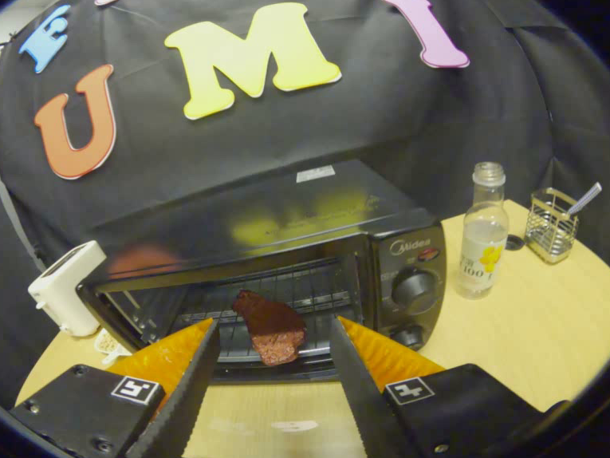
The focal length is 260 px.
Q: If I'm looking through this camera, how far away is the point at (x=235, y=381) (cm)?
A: roughly 24.5 cm
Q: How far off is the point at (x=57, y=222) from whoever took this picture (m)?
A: roughly 0.501 m
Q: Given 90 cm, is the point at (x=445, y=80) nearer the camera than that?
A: yes
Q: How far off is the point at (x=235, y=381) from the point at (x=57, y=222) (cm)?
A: roughly 75.7 cm
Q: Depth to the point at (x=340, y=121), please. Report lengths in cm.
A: roughly 47.8 cm
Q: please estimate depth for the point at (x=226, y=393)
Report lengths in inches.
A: roughly 9.7 in
